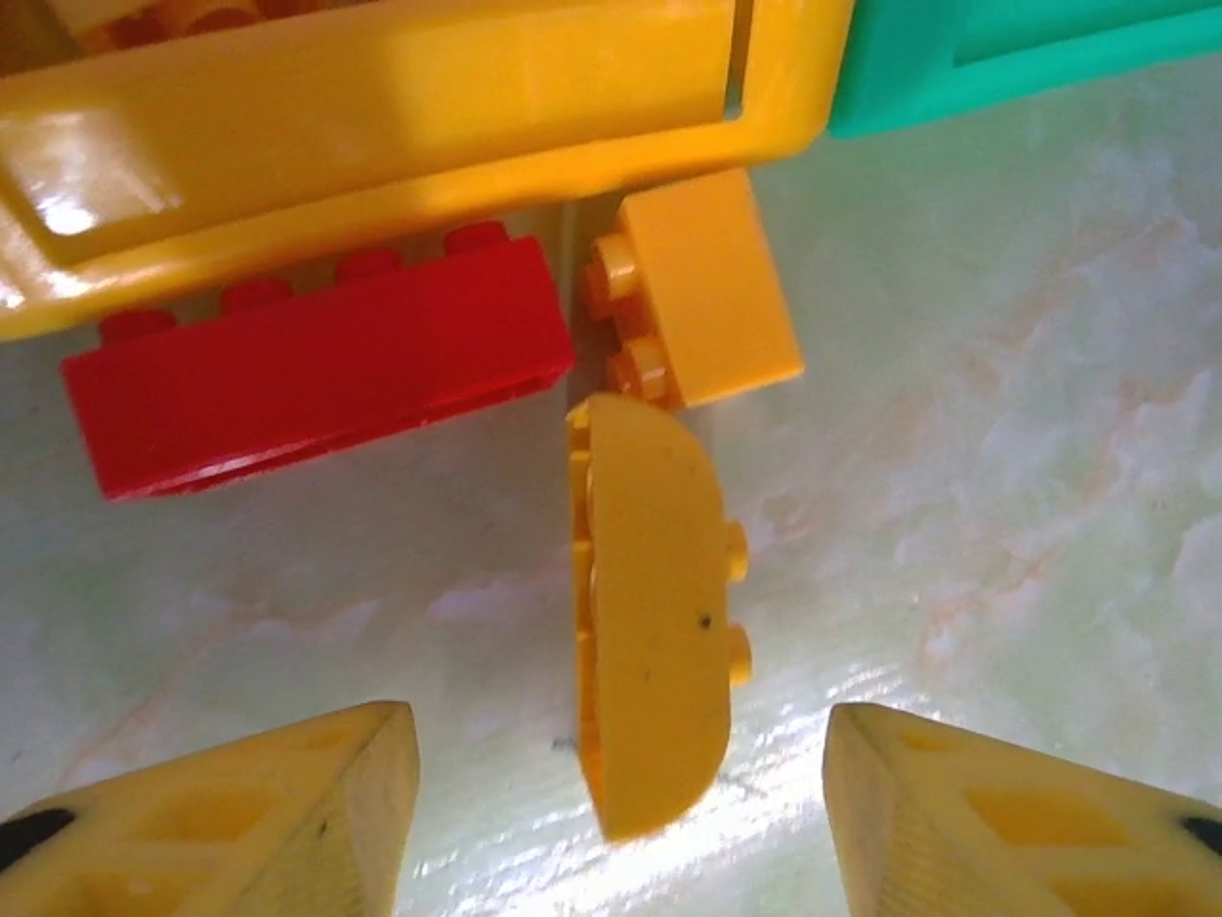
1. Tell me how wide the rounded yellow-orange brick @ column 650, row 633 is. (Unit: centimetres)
2.2 cm
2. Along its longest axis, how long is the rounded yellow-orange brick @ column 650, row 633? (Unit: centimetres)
5.9 cm
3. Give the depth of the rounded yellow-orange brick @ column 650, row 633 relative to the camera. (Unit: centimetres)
10.6 cm
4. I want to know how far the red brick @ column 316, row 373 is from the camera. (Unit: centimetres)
9.9 cm
